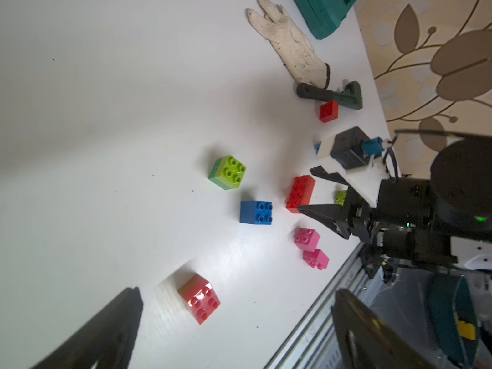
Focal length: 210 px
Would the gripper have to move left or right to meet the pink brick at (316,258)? right
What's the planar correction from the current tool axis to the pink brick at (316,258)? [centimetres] right: 14.0cm, down: 19.2cm
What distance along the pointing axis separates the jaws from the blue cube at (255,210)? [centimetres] ~18.3cm
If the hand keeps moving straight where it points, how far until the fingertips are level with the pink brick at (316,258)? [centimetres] ~20.7cm
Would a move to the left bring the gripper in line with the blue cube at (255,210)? nope
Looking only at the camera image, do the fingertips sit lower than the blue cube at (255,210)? yep
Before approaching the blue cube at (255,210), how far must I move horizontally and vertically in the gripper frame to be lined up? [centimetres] right: 2.7cm, down: 8.1cm
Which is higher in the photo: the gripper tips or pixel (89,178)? pixel (89,178)
